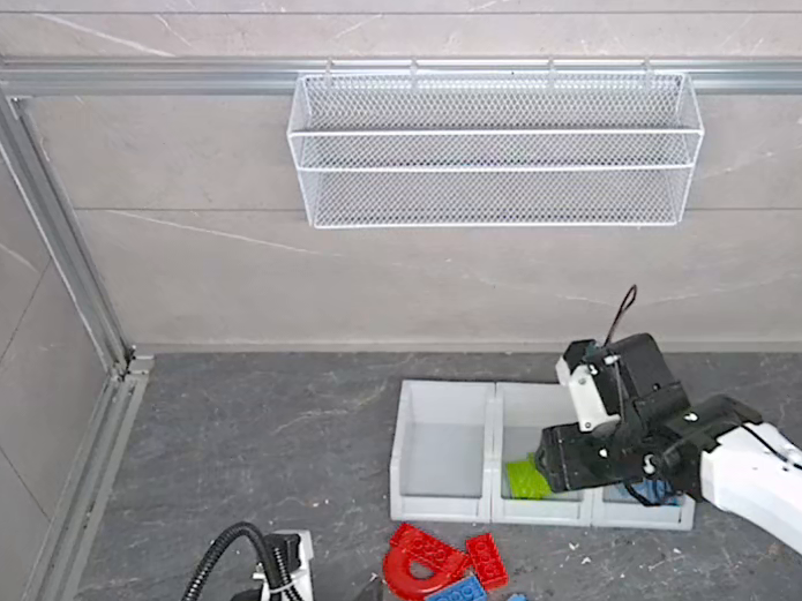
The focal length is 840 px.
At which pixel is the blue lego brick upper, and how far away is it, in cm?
(464, 593), 95.8 cm
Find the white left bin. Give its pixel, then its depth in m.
(441, 467), 1.088 m
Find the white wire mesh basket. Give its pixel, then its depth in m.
(628, 163), 0.897 m
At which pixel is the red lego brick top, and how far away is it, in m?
(484, 550), 0.999 m
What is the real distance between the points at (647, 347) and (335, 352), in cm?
62.5
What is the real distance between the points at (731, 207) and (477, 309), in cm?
37.2
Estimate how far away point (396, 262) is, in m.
1.160
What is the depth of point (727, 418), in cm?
67.2
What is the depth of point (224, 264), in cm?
115.5
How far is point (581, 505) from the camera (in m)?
1.007
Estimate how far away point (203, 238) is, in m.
1.115
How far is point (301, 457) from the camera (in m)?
1.112
